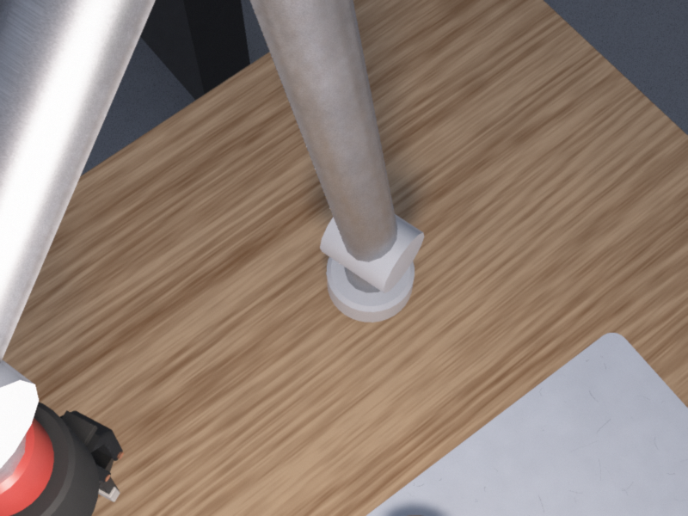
depth at the surface at (105, 134):
83in
less depth (the surface at (322, 86) vs the surface at (46, 391)):
The surface at (322, 86)
foreground pick, the surface at (510, 322) vs the surface at (384, 245):
The surface at (384, 245)
measured depth of the surface at (672, 426):
37in
the surface at (305, 8) z-depth:
18in
true distance the surface at (384, 245) to the surface at (305, 8):
16in
